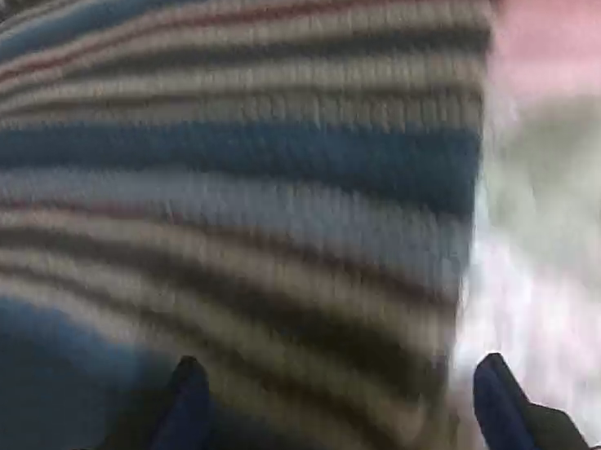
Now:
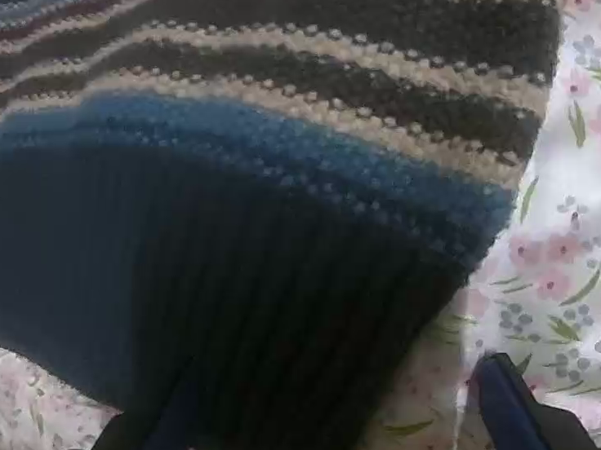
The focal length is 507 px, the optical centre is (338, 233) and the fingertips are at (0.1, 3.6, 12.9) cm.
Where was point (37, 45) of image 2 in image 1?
[28, 229]
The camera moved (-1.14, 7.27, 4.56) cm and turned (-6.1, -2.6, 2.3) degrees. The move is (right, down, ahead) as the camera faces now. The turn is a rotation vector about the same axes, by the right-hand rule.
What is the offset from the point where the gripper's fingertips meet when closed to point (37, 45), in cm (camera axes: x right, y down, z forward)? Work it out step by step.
In image 1: (28, 229)
Lens distortion: too large to triangulate
Depth ≈ 20.9 cm
Right of the camera ≈ -15.2 cm
Down from the camera ≈ -9.5 cm
From the fingertips = (right, down, depth) - fingertips = (-15.2, -9.5, 20.9) - (0.1, 3.6, 12.9) = (-15.3, -13.1, 8.0) cm
If I closed now, would that point be between the fingertips? no
